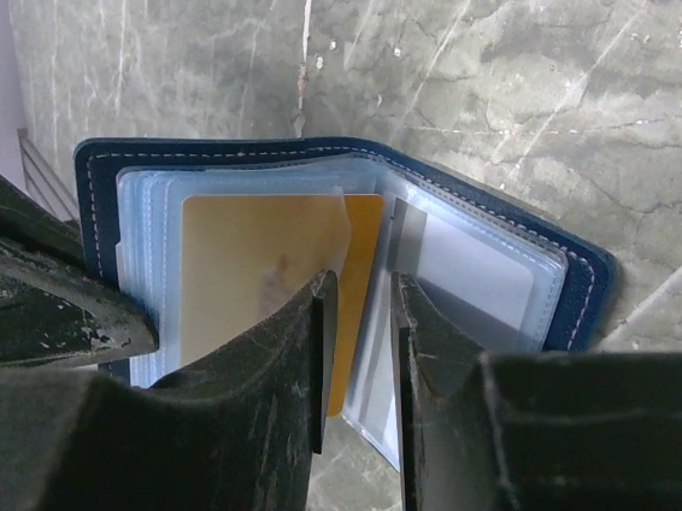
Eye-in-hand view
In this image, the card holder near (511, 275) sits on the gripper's right.
